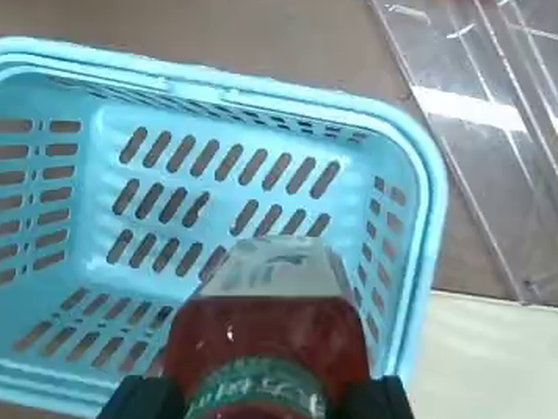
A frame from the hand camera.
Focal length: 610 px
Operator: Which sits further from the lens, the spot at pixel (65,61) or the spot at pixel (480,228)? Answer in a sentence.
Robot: Of the spot at pixel (480,228) and the spot at pixel (65,61), the one farther from the camera is the spot at pixel (480,228).
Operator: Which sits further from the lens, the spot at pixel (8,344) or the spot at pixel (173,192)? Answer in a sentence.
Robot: Of the spot at pixel (173,192) and the spot at pixel (8,344), the one farther from the camera is the spot at pixel (173,192).
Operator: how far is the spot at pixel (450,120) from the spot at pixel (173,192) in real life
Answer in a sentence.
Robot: The Euclidean distance from the spot at pixel (173,192) to the spot at pixel (450,120) measures 25.5 cm.
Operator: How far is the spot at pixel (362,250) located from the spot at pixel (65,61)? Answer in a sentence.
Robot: The estimated distance from the spot at pixel (65,61) to the spot at pixel (362,250) is 28.7 cm.
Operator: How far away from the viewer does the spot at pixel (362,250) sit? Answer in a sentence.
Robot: The distance between the lens and the spot at pixel (362,250) is 52.9 cm.
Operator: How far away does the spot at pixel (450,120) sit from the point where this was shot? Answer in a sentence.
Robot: The camera's distance to the spot at pixel (450,120) comes out to 52.7 cm.
